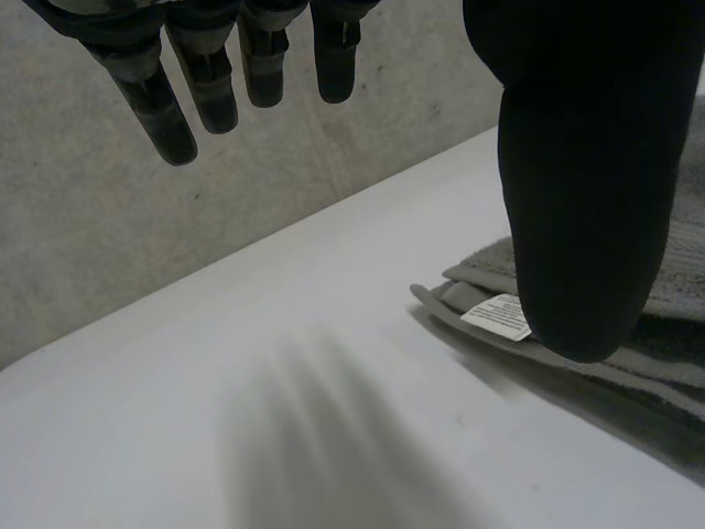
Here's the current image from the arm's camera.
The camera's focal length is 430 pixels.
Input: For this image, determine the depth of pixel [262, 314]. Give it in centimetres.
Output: 42.0
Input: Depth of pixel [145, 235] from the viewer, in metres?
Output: 0.621
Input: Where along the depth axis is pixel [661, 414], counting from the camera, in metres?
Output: 0.180
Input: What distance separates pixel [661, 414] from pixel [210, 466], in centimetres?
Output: 23.4
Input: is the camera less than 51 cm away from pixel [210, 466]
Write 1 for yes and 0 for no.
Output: 1
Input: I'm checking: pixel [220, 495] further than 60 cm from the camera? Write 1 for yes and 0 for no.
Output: 0
